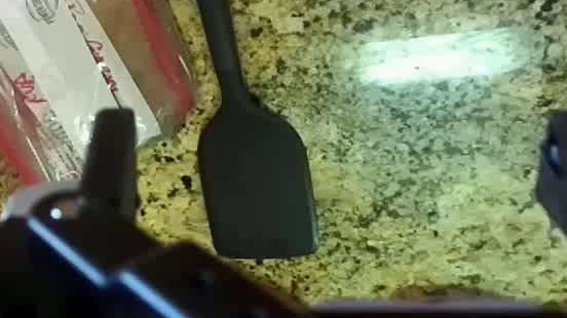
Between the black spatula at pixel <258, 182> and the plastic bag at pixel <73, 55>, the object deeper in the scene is the black spatula.
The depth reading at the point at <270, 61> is 58.0 centimetres.
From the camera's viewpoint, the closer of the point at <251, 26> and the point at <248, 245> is the point at <251, 26>.
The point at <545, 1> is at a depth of 53.7 centimetres.
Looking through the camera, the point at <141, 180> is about 67.2 centimetres away.
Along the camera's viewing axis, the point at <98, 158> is 13.3 centimetres out.
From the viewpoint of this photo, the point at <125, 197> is 13.1 centimetres away.
